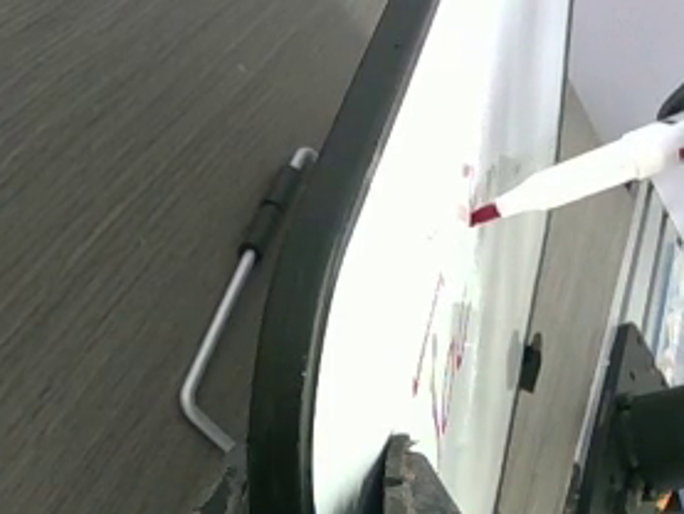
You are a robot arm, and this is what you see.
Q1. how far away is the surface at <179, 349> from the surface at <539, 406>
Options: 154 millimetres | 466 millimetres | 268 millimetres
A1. 268 millimetres

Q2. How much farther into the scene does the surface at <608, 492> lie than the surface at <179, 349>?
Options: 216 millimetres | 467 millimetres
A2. 216 millimetres

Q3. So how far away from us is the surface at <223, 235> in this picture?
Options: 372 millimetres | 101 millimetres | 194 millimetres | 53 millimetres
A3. 372 millimetres

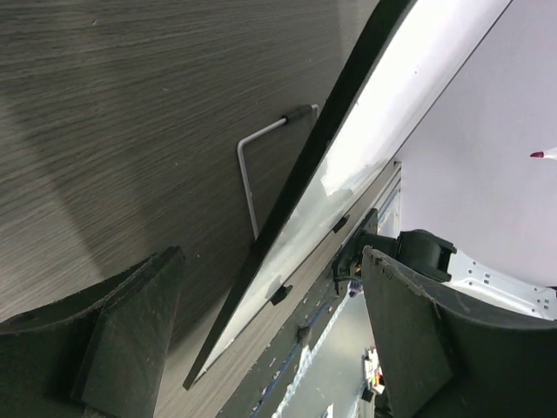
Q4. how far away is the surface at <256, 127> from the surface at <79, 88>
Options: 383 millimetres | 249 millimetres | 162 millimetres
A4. 162 millimetres

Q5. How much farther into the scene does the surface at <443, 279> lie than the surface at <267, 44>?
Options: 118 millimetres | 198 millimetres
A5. 198 millimetres

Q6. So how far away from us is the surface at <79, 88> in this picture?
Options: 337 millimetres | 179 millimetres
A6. 179 millimetres

